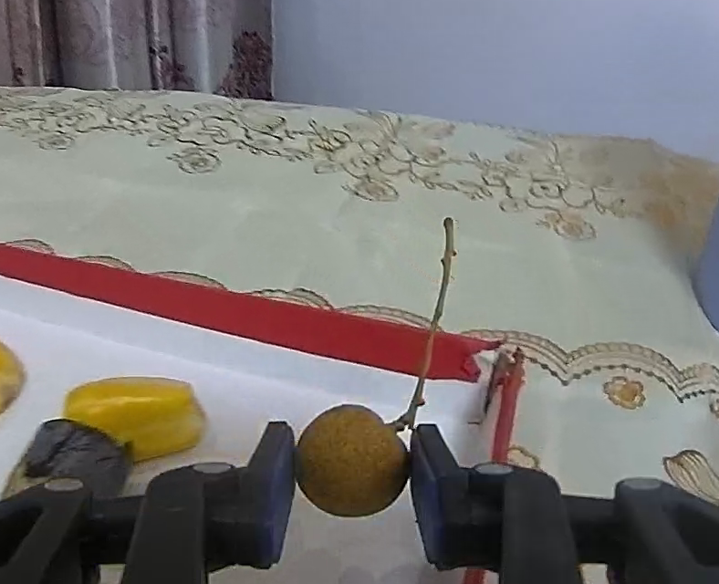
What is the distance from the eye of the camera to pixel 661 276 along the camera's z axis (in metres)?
0.351

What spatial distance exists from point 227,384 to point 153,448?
47mm

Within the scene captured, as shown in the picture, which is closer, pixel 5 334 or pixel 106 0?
pixel 5 334

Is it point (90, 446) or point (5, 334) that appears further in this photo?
point (5, 334)

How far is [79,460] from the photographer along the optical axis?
0.627 ft

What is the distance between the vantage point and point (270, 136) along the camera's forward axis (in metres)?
0.477

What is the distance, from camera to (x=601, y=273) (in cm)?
35.1

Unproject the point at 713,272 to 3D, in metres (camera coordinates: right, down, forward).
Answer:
(0.186, -0.009, 0.324)

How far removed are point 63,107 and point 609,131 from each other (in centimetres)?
79.2

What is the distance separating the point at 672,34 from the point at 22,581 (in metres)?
1.012

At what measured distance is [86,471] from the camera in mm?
190

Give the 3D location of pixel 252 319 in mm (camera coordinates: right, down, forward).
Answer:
(-42, 11, 263)

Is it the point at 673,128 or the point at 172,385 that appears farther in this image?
the point at 673,128

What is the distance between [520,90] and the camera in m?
1.037

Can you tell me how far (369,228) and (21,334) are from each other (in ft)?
0.631

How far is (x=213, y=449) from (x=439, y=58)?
980 mm

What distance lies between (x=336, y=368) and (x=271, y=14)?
3.727ft

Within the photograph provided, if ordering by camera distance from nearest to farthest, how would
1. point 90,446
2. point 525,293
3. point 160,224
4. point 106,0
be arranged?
point 90,446 < point 525,293 < point 160,224 < point 106,0

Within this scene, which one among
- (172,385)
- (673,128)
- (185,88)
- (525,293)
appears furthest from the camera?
(185,88)

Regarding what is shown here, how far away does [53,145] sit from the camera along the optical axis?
1.483 ft

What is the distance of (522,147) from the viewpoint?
486 mm

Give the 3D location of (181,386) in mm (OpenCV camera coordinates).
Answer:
(-62, 33, 231)

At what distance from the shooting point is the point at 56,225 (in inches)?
14.52
